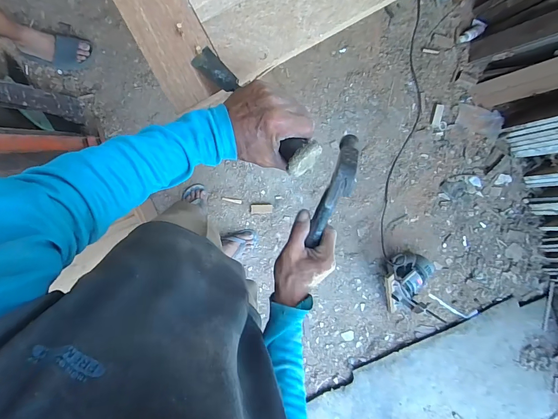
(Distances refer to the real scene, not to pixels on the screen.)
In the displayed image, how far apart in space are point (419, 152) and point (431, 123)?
13.9cm

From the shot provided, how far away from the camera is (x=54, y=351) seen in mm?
167

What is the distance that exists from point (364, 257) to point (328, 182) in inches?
15.35

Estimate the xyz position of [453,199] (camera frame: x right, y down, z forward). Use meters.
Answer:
(0.816, -0.046, 1.578)

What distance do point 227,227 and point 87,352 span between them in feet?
3.809

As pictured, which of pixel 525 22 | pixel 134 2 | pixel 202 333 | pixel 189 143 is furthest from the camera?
pixel 525 22

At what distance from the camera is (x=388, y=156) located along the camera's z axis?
1479 millimetres

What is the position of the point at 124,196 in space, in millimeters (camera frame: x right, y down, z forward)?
(-169, -14, 325)

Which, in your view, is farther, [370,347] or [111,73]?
[370,347]

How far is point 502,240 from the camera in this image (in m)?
1.677

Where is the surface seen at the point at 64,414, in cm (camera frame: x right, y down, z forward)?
(-10.5, 10.0, 14.2)

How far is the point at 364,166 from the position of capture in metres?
1.447

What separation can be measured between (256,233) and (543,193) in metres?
1.330

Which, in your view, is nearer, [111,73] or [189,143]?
[189,143]

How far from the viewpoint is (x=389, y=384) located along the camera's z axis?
5.220 ft

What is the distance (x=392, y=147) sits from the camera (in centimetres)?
148.0

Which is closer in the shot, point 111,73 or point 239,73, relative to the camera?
point 239,73

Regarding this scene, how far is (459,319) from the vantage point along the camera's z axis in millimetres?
1640

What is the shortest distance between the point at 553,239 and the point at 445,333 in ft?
2.288

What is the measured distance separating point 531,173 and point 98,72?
6.457 ft

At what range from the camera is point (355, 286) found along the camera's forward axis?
1504mm

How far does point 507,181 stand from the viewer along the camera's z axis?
1591 millimetres

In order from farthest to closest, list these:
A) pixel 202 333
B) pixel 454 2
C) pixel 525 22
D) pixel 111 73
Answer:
pixel 454 2 > pixel 525 22 > pixel 111 73 > pixel 202 333
